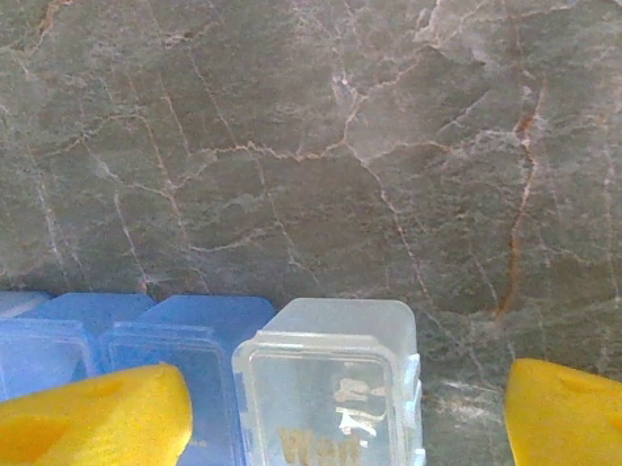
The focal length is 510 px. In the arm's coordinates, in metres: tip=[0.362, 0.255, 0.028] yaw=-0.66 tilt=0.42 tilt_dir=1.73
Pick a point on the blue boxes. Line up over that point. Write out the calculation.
Blue boxes: pixel (190, 340)
Spot straight below the gripper: (342, 384)
Gap right in the picture ≈ -0.025 m
Gap up in the picture ≈ 0.009 m
Picture right, in the arm's axes = (cos(yaw), sin(yaw)) = (cos(-0.66), sin(-0.66)) = (0.790, -0.613)
Picture up, in the arm's axes = (-sin(yaw), cos(yaw)) = (0.613, 0.790)
Move = gap right × picture right + gap up × picture up = -0.025 × (0.790, -0.613) + 0.009 × (0.613, 0.790) = (-0.014, 0.022) m
Target = tip + move = (0.362, 0.255) + (-0.014, 0.022) = (0.348, 0.277) m
Distance to move = √((-0.014)² + 0.022²) = 0.026 m
Lined up already (within 0.02 m)? 0.026 ≥ 0.02, so no
